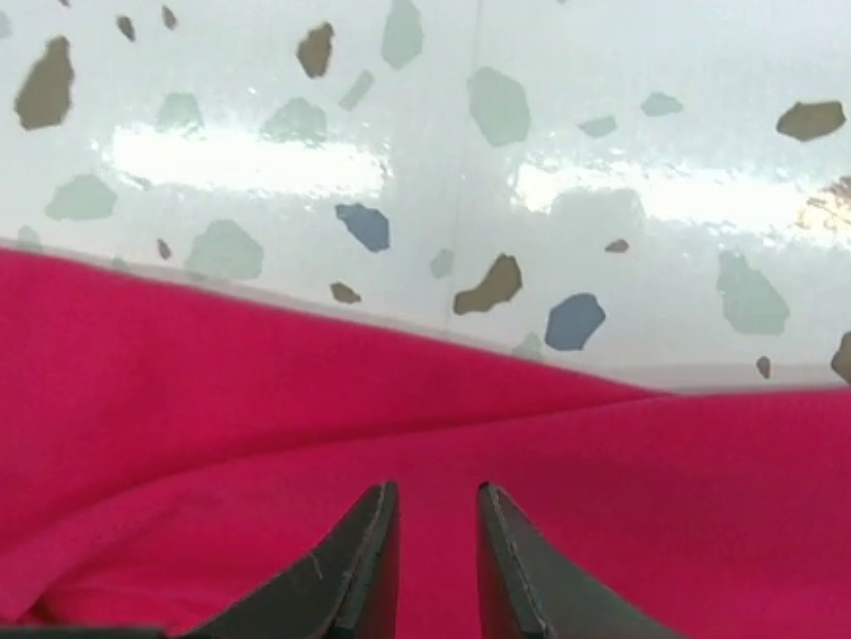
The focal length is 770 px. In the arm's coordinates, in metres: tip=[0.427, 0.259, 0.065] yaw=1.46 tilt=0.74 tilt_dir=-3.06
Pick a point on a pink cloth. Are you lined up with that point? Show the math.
Pink cloth: pixel (51, 439)
Spot straight below the gripper: (468, 456)
Error right in the image: about -0.118 m
Error up in the image: about 0.000 m
Image right, in the arm's axes = (cos(yaw), sin(yaw)) = (cos(1.46), sin(1.46)) = (0.111, 0.994)
Image up, in the arm's axes = (-sin(yaw), cos(yaw)) = (-0.994, 0.111)
Move = error right * image right + error up * image up = -0.118 * (0.111, 0.994) + 0.000 * (-0.994, 0.111) = (-0.013, -0.117) m
New position = tip + move = (0.427, 0.259) + (-0.013, -0.117) = (0.414, 0.142) m
Distance to move = sqrt((-0.013)^2 + (-0.117)^2) = 0.118 m
Lined up (within 0.02 m)? 0.118 >= 0.02, so no
